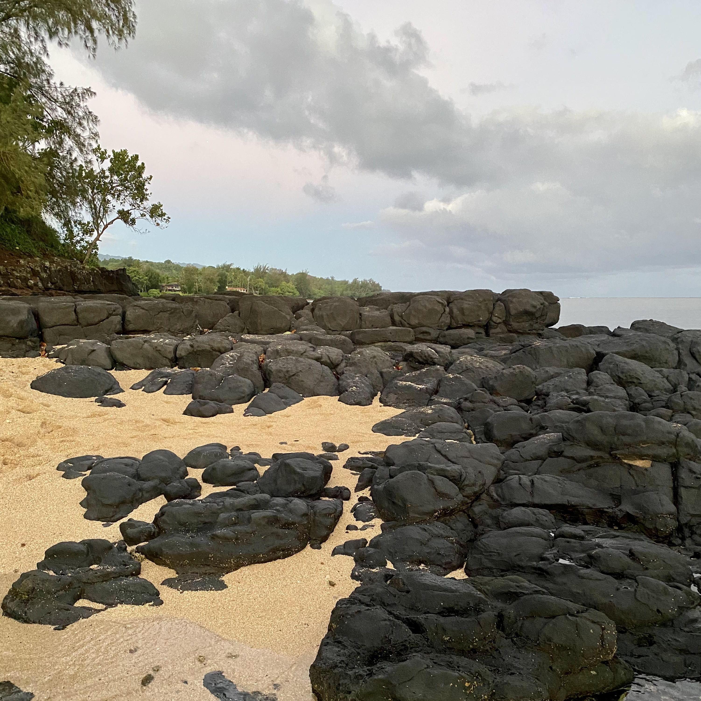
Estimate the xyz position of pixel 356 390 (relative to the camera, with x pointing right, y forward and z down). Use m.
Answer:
(0.10, 8.21, 0.68)

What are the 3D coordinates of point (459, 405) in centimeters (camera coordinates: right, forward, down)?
(166, 734, 83)

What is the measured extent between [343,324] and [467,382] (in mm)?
4748

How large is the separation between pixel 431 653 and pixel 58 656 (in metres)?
2.05

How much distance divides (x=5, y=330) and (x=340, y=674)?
965 centimetres

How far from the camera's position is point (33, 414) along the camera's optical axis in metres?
6.31

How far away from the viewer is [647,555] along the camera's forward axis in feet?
11.5

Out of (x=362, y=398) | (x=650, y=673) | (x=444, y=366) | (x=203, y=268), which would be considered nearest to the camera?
(x=650, y=673)

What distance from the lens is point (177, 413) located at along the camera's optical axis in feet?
23.4

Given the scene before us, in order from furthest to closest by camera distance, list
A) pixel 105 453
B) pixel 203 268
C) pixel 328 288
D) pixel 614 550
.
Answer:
pixel 328 288, pixel 203 268, pixel 105 453, pixel 614 550

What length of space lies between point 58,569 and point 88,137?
1950cm

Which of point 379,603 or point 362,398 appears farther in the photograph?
point 362,398

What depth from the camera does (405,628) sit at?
2.68m

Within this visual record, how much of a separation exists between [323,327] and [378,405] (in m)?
4.79

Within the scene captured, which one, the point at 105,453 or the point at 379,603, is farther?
the point at 105,453

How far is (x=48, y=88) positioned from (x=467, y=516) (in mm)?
20791

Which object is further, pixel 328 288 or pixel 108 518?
pixel 328 288

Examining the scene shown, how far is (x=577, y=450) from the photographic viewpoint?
489cm

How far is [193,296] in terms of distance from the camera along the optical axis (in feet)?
38.6

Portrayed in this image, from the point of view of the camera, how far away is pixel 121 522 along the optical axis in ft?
13.3

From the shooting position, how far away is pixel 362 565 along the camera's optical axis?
364 cm

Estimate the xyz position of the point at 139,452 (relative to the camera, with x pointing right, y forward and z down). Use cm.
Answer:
(-240, 549, 116)

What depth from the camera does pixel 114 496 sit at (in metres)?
4.25
